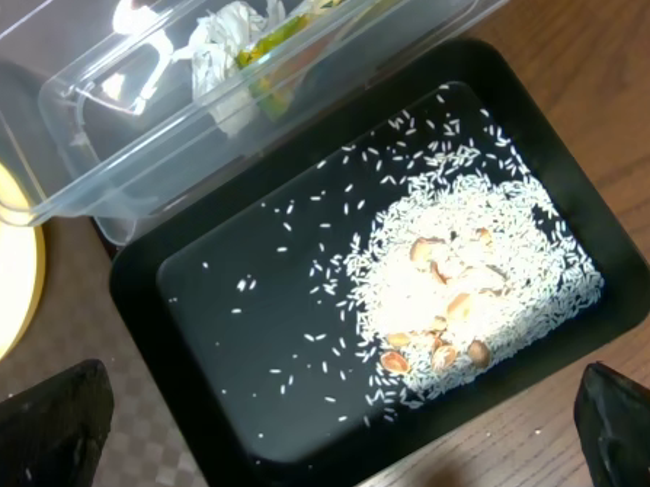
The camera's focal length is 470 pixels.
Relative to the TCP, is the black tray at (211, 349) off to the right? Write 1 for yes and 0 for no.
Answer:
0
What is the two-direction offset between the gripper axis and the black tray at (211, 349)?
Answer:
Left by 85 millimetres, then down by 131 millimetres
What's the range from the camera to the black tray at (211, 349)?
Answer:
Around 313 millimetres
